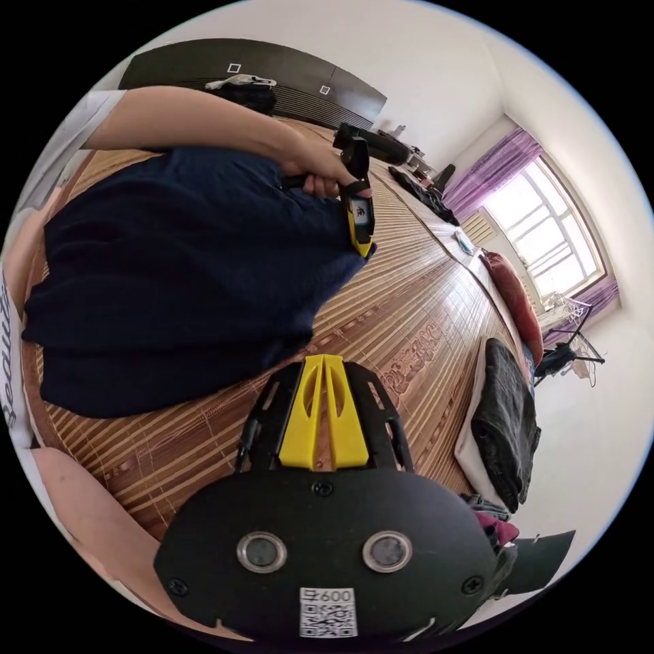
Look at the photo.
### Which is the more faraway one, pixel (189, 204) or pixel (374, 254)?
pixel (374, 254)

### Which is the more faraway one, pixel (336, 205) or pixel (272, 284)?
pixel (336, 205)

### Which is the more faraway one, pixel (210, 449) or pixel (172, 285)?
pixel (172, 285)

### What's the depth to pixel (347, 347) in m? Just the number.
0.27

